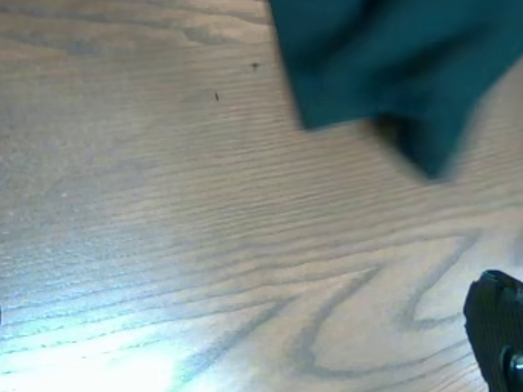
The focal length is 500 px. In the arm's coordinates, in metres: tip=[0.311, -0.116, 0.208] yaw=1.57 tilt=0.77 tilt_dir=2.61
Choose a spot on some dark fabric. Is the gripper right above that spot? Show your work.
Dark fabric: pixel (413, 5)
Where the gripper would land: (66, 241)
Error right in the image ≈ 0.255 m
Error up in the image ≈ 0.185 m
Image right, in the arm's axes = (cos(yaw), sin(yaw)) = (cos(1.57), sin(1.57)) = (0.001, 1.000)
Image up, in the arm's axes = (-sin(yaw), cos(yaw)) = (-1.000, 0.001)
Move = error right · image right + error up · image up = 0.255 · (0.001, 1.000) + 0.185 · (-1.000, 0.001) = (-0.185, 0.255) m
Goal = tip + move = (0.311, -0.116) + (-0.185, 0.255) = (0.126, 0.139) m
Length of the move = √((-0.185)² + 0.255²) = 0.315 m
Lined up (within 0.02 m)? 0.315 ≥ 0.02, so no
